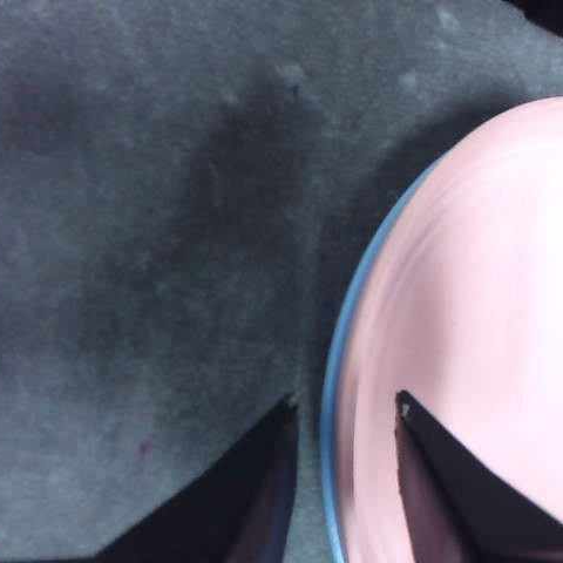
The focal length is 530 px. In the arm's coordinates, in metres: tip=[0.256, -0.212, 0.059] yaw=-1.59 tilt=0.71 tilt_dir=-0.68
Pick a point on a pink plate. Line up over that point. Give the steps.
Pink plate: pixel (536, 298)
Where the gripper would land: (350, 410)
Gap right in the picture ≈ 0.090 m
Gap up in the picture ≈ 0.036 m
Picture right, in the arm's axes = (cos(yaw), sin(yaw)) = (cos(-1.59), sin(-1.59)) = (-0.019, -1.000)
Picture up, in the arm's axes = (-sin(yaw), cos(yaw)) = (1.000, -0.019)
Move = gap right × picture right + gap up × picture up = 0.090 × (-0.019, -1.000) + 0.036 × (1.000, -0.019) = (0.034, -0.091) m
New position = tip + move = (0.256, -0.212) + (0.034, -0.091) = (0.290, -0.303) m
Distance to move = √(0.034² + (-0.091)²) = 0.097 m
Lined up before the move (within 0.02 m)? 0.097 ≥ 0.02, so no
